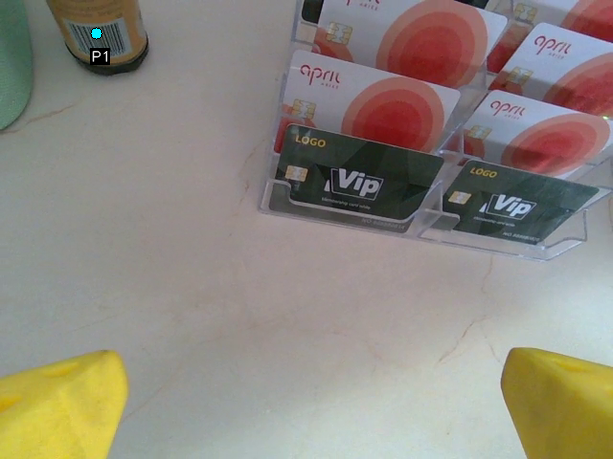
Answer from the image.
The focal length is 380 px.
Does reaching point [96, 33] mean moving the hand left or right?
Left

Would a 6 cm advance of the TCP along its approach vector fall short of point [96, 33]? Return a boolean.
True

